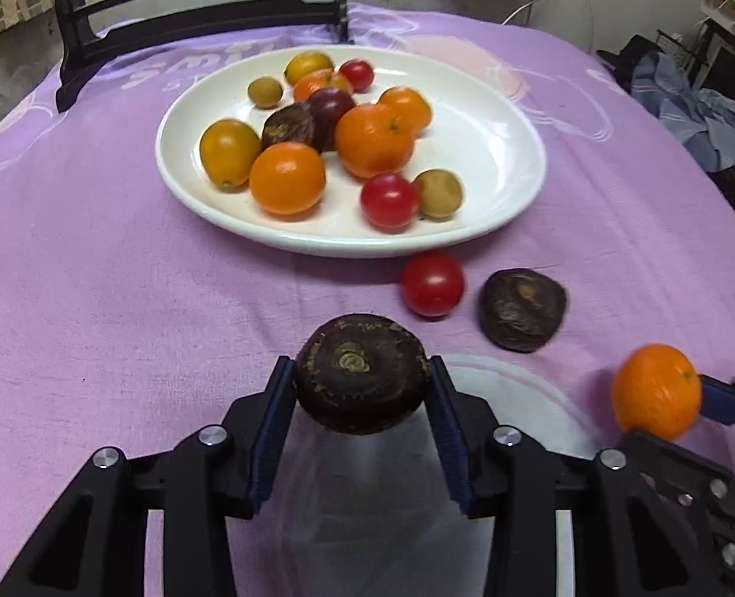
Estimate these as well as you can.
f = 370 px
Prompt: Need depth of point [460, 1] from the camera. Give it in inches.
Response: Estimated at 30.9 in.

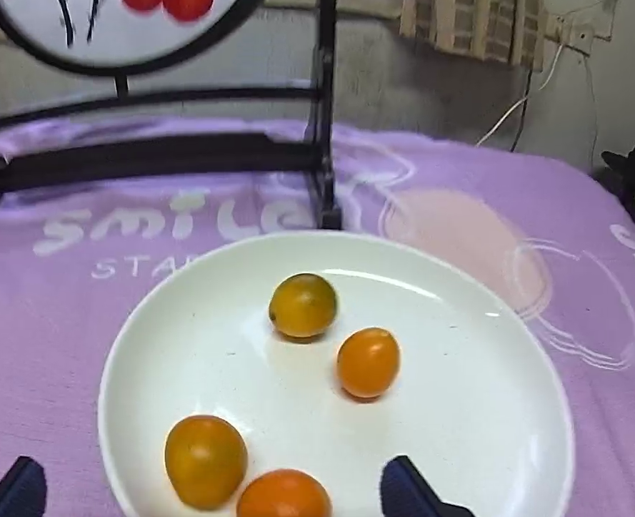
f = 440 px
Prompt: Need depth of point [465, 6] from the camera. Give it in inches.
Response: Estimated at 27.5 in.

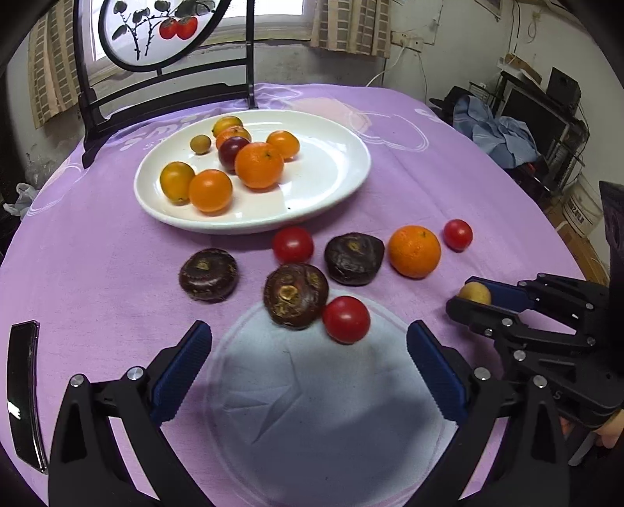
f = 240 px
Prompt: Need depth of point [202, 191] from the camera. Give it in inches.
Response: Estimated at 6.9 in.

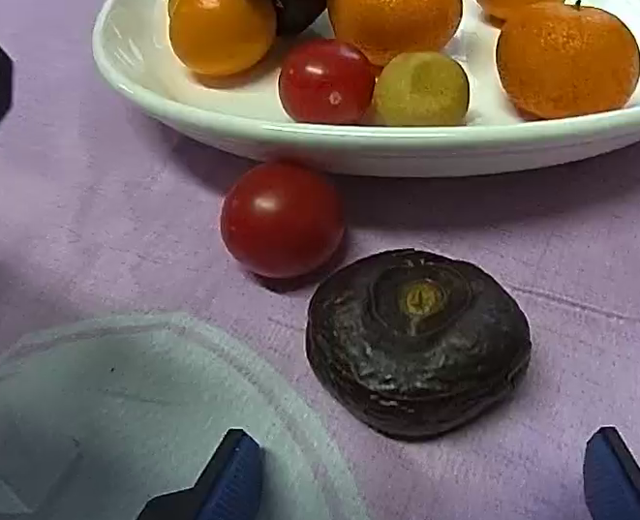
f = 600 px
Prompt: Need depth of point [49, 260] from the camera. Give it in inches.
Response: Estimated at 7.0 in.

